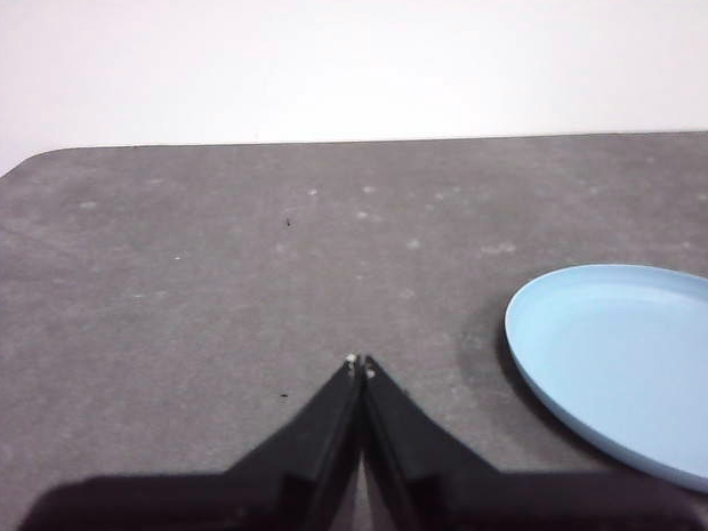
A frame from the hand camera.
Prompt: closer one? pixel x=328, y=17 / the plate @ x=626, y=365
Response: plate @ x=626, y=365

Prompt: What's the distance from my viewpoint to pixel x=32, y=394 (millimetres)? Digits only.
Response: 309

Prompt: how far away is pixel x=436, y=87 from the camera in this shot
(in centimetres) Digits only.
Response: 74.1

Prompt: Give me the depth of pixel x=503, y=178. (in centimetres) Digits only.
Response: 63.4

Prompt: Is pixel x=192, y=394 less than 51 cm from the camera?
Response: yes

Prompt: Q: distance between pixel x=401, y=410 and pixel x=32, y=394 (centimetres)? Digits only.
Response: 29.2

